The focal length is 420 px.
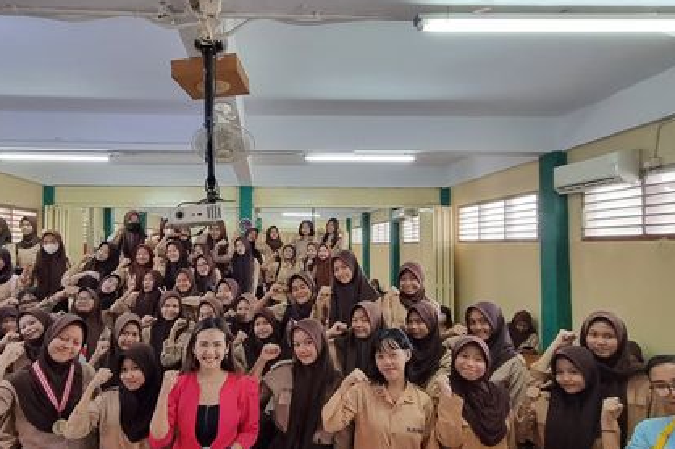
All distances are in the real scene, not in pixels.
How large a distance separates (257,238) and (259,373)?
13.6 feet

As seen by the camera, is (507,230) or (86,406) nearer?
(86,406)

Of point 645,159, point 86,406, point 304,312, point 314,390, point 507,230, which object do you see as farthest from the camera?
point 507,230

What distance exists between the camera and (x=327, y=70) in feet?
12.3

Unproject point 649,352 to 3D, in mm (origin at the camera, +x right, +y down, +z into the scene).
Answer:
(2781, 1183, 4253)

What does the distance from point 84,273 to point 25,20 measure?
2584mm

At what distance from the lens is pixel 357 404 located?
2088mm

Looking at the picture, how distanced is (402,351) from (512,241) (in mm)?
4896

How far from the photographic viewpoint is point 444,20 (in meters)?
2.45

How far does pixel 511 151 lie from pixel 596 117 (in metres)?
0.85

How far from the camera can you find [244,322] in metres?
3.65

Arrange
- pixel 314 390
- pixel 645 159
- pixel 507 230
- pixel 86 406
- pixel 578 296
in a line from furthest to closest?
pixel 507 230 → pixel 578 296 → pixel 645 159 → pixel 314 390 → pixel 86 406

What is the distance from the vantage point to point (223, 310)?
3817 millimetres

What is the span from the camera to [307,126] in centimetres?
510

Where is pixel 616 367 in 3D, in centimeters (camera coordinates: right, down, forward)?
(148, 79, 252)

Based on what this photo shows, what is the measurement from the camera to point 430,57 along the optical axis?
11.8 feet

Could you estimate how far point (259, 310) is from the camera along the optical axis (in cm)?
334

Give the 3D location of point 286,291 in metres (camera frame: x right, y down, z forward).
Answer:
(-0.56, 0.72, 4.42)

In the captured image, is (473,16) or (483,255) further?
(483,255)

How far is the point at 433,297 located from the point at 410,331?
5.50 m

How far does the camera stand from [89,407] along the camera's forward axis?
1.84 m

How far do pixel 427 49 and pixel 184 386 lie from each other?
117 inches

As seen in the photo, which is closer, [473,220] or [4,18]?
[4,18]
